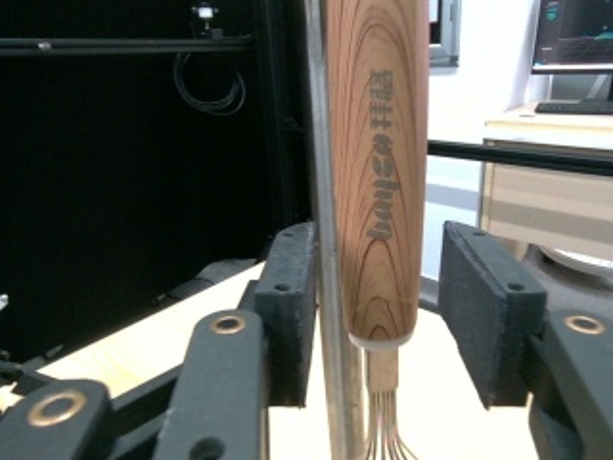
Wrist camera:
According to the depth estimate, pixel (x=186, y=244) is 1.73 m from the camera.
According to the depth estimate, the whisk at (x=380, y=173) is 0.10 m from the camera.
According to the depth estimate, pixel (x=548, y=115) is 1.32 m from the camera.
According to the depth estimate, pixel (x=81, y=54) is 1.19 m from the camera.
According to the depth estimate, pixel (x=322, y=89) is 0.14 m from the camera.
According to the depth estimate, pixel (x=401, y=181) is 0.10 m from the camera.
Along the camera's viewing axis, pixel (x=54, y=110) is 1.27 m out.
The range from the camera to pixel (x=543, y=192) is 1.31 m.
